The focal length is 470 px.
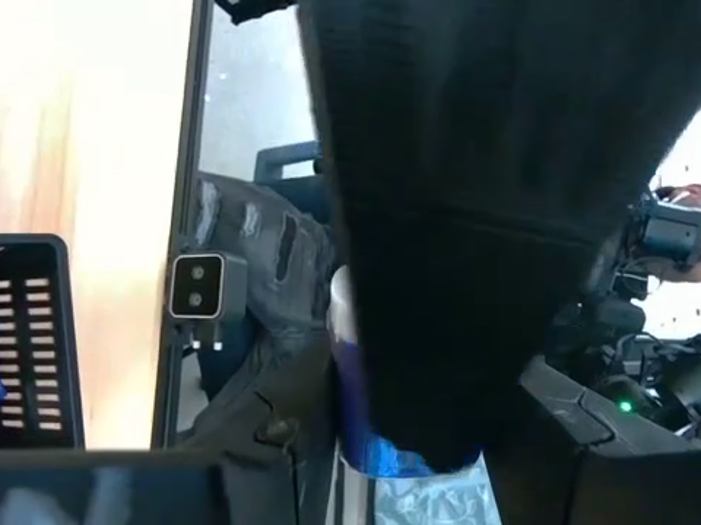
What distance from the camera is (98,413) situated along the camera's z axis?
0.29 meters

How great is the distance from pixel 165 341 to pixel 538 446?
1.000 ft

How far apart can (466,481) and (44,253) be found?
2.10 metres

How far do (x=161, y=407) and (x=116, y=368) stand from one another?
46 mm

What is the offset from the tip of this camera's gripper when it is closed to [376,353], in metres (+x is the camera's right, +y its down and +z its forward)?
(-0.010, -0.009, -0.051)

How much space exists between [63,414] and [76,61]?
205 millimetres

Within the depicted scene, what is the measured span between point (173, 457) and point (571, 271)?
41 mm

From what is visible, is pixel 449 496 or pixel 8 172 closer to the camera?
pixel 8 172

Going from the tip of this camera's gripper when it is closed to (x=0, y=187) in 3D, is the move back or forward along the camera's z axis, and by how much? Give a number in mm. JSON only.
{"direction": "forward", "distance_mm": 138}

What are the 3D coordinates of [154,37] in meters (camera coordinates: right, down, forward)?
(-0.139, -0.159, 0.337)

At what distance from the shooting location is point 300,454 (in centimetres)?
6.1

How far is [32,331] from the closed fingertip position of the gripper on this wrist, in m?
0.20

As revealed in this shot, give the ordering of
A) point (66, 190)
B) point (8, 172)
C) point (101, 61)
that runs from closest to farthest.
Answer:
point (8, 172), point (66, 190), point (101, 61)

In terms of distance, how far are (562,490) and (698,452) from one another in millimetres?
26

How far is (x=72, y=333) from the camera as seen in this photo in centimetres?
22.2

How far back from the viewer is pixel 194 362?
1.138 ft

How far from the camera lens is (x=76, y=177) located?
0.927 ft

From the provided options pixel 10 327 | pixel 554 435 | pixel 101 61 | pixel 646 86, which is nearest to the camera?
pixel 646 86

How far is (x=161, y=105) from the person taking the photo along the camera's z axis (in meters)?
0.34

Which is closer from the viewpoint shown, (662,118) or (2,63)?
(662,118)

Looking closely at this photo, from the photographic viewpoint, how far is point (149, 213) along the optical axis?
1.068ft

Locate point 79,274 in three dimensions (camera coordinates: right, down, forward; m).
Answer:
(-0.160, 0.007, 0.281)

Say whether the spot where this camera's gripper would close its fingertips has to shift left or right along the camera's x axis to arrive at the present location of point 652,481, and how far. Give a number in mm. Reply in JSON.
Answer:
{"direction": "right", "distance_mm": 17}

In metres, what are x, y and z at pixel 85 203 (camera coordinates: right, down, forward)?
(-0.159, -0.035, 0.286)

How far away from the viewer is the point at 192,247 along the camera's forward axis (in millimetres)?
349

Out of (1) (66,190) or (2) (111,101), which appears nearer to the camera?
(1) (66,190)

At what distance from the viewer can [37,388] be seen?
22.6 centimetres
